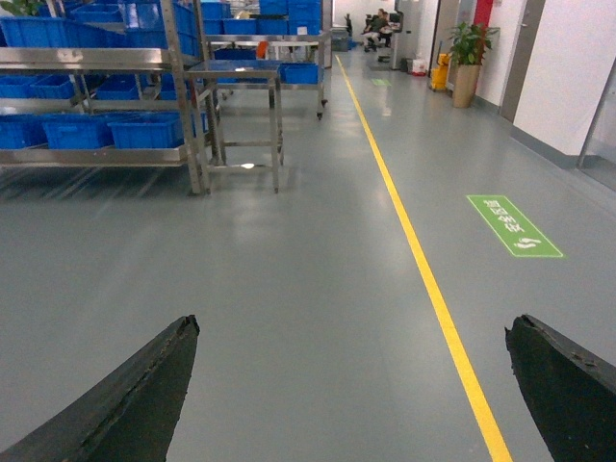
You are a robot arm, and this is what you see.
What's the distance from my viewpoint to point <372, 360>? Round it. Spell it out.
Five feet
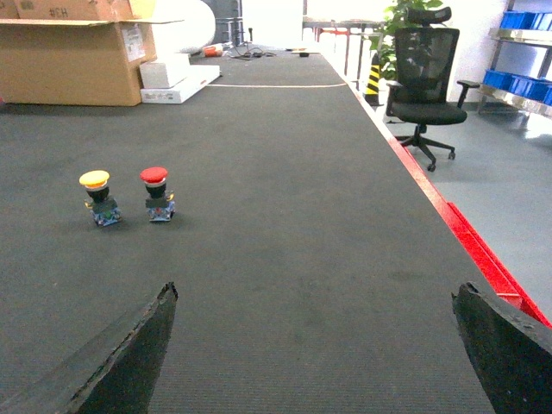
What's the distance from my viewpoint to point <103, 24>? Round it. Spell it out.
Three feet
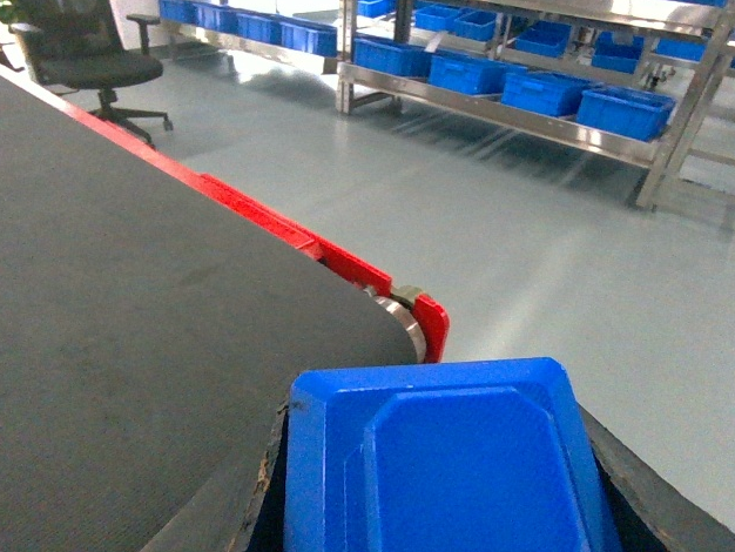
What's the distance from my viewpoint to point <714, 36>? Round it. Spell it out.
Six feet
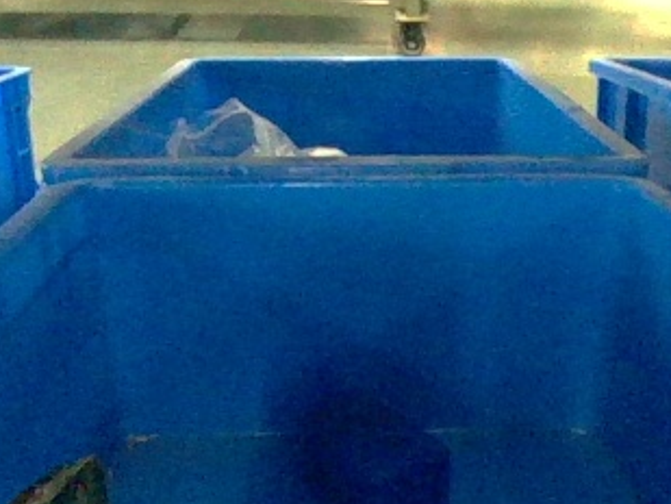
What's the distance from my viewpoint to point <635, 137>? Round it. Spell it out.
Three feet
